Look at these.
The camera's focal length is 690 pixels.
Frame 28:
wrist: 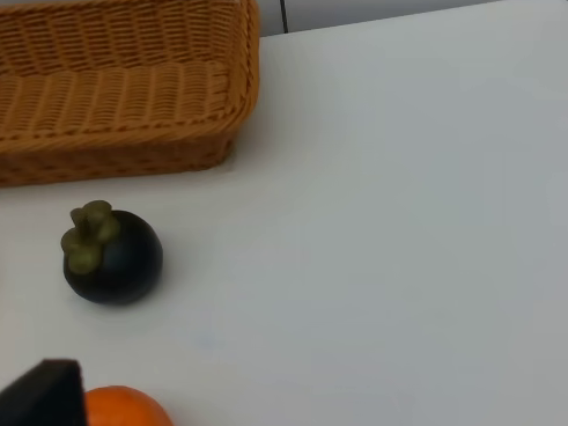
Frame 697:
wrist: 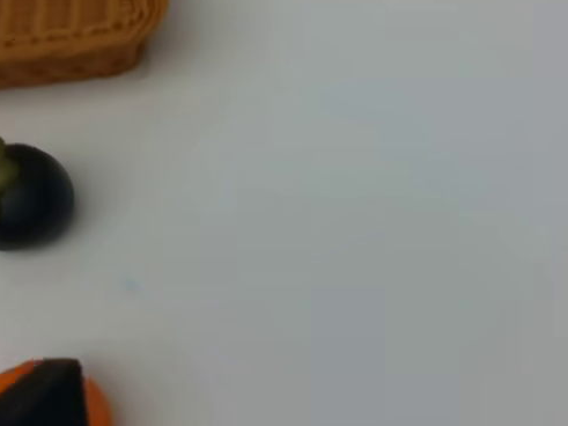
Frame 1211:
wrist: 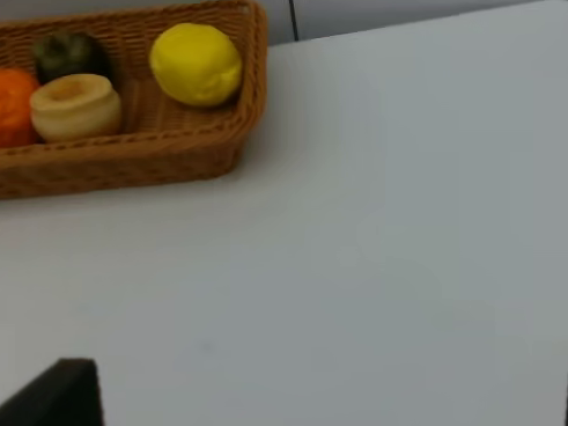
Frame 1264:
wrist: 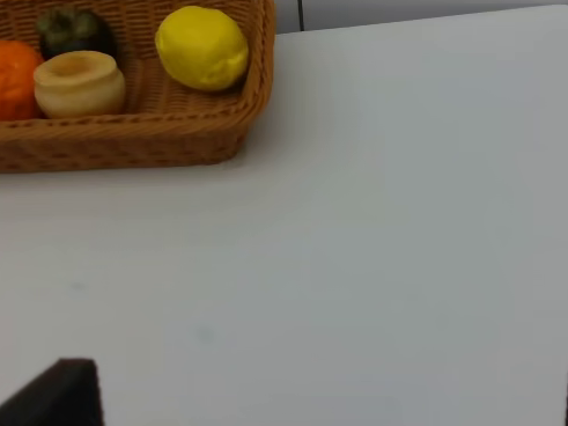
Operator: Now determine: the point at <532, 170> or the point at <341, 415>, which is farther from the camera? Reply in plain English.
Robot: Looks like the point at <532, 170>.
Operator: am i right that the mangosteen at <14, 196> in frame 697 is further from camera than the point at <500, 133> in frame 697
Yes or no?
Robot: no
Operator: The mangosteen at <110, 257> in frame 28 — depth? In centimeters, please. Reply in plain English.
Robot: It's 44.6 cm away.
